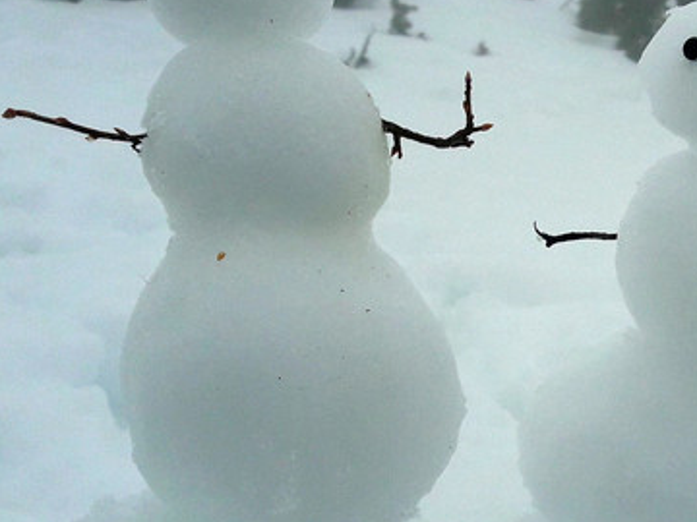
(1) What depth does the camera see the snowman at pixel (x=273, y=246) at? Answer in centimeters.
Solution: 49cm.
